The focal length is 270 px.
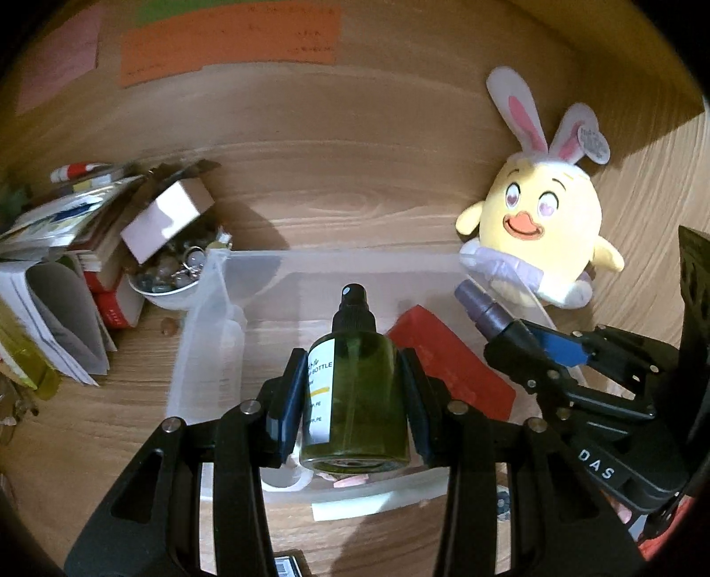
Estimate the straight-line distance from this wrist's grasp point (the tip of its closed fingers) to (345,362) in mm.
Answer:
35

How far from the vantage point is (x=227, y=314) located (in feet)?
0.669

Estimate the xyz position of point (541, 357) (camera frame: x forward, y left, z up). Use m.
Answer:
(0.117, -0.100, -0.038)

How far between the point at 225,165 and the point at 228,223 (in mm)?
65

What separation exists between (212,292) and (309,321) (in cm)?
9.7

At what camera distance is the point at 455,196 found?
1.054ft

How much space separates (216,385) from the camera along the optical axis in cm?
15.5

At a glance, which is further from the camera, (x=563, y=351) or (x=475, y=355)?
(x=475, y=355)

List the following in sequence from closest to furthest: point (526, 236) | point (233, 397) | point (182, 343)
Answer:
point (182, 343)
point (233, 397)
point (526, 236)

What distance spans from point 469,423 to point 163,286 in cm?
22.3

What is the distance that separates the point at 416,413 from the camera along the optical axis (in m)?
0.080

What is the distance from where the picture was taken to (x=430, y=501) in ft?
0.454

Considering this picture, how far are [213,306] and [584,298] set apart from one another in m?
0.341

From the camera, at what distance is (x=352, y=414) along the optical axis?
3.18 inches

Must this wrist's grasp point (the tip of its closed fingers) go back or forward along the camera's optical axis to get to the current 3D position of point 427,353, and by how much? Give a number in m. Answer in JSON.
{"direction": "forward", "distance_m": 0.070}

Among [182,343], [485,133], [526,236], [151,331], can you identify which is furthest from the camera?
[485,133]

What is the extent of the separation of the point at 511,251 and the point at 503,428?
0.747 feet

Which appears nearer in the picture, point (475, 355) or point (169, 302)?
point (169, 302)

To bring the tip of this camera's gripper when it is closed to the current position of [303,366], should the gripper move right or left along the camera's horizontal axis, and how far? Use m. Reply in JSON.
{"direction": "left", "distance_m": 0.020}

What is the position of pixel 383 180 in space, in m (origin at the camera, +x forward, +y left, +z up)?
(0.284, -0.032, 0.117)

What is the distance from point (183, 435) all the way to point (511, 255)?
0.283 metres

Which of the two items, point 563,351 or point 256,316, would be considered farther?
point 256,316

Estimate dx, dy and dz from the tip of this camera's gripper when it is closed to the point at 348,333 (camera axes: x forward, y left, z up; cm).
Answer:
(-2.5, 0.2, 1.6)

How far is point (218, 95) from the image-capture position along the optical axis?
0.175 meters

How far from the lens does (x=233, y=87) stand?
0.175 metres

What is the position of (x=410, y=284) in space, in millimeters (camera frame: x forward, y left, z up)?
(234, -49, 2)

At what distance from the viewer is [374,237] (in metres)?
0.334
